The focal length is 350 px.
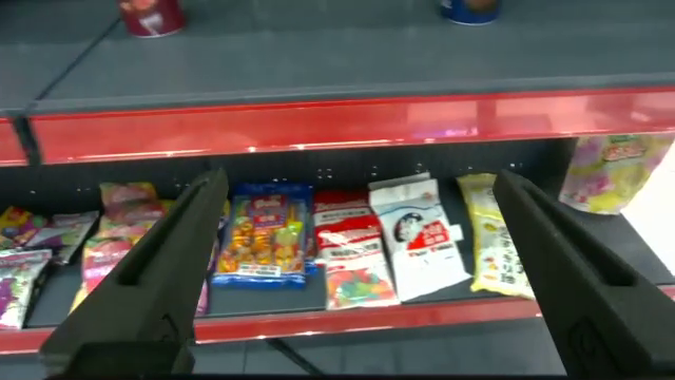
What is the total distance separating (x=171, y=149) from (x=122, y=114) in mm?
46

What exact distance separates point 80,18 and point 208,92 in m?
0.294

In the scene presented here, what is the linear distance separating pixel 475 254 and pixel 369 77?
0.460m

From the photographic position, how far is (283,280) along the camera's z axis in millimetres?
597

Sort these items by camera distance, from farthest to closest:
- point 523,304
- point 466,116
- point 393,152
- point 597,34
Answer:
point 393,152 → point 523,304 → point 597,34 → point 466,116

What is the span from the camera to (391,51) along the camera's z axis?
0.343m

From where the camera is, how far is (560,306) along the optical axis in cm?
8.9

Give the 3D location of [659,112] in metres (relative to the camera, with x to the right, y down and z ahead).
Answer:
(0.281, -0.074, 0.298)

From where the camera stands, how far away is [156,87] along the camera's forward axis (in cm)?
30.2

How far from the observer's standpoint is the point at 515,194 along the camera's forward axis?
11.2 cm

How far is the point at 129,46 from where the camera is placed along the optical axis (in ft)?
1.206

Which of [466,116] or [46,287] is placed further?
[46,287]

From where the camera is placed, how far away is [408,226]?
0.644 metres

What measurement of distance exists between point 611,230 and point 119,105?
85.5 centimetres

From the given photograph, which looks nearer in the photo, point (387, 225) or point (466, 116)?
point (466, 116)

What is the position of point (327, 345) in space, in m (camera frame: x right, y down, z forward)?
(-0.024, 0.398, 0.924)

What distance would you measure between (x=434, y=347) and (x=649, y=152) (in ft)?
2.130

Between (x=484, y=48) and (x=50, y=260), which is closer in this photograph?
(x=484, y=48)

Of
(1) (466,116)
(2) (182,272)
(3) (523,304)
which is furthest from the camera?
(3) (523,304)

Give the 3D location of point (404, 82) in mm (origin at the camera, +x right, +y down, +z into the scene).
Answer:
(59, -98, 297)

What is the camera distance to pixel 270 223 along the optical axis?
0.668 meters

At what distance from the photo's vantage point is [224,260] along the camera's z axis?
62.0 cm

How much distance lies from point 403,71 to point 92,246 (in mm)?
653
